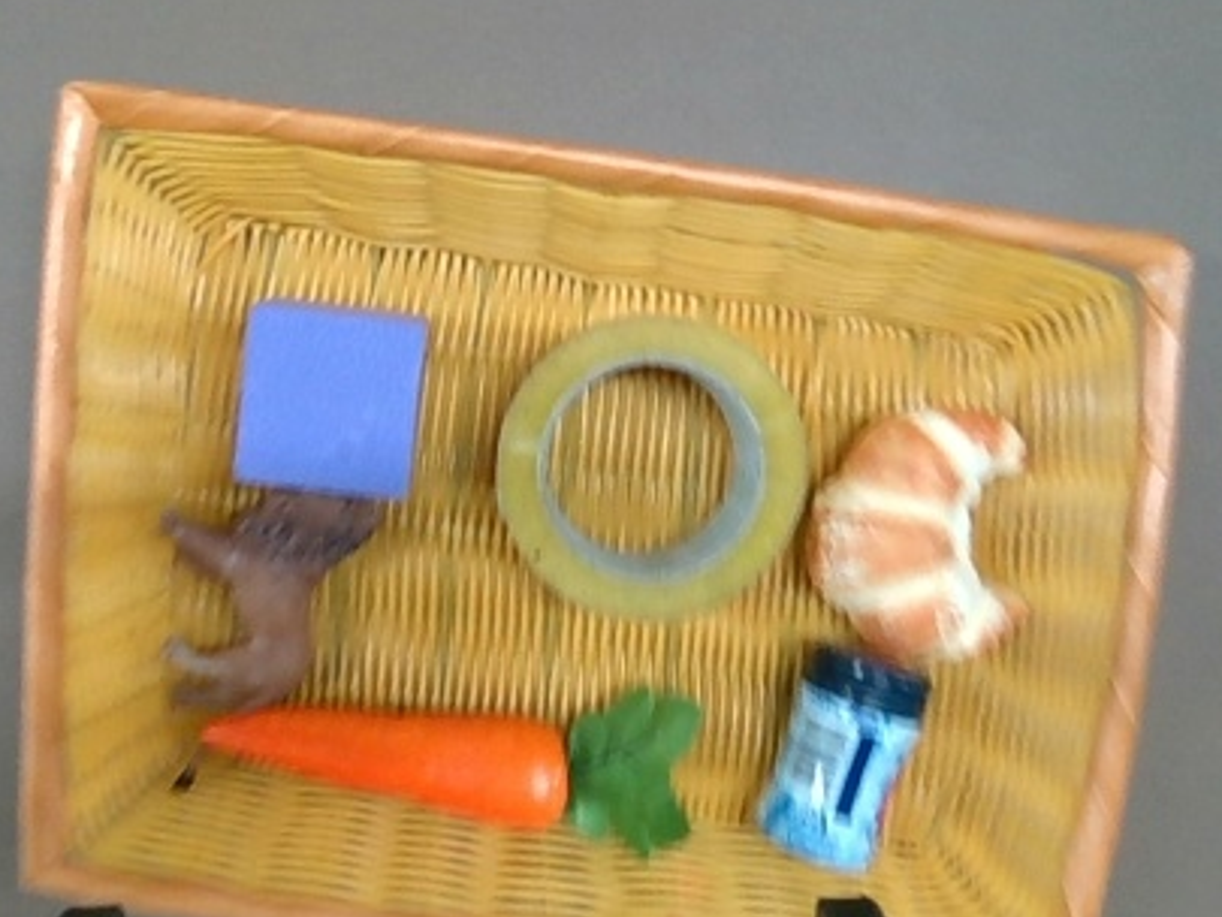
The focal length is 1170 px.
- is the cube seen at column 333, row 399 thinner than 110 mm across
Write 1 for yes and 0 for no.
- 1
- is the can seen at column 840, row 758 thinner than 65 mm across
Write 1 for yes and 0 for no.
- 1
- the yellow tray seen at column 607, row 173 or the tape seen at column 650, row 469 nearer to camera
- Looking at the yellow tray seen at column 607, row 173 and the tape seen at column 650, row 469, what sits nearer the lens is the yellow tray.
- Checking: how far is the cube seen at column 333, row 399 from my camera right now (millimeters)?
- The cube seen at column 333, row 399 has a depth from the camera of 393 mm.
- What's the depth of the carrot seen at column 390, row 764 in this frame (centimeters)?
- Looking through the camera, the carrot seen at column 390, row 764 is about 44.4 cm away.
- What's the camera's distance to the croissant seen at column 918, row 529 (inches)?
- The croissant seen at column 918, row 529 has a depth from the camera of 16.9 in.
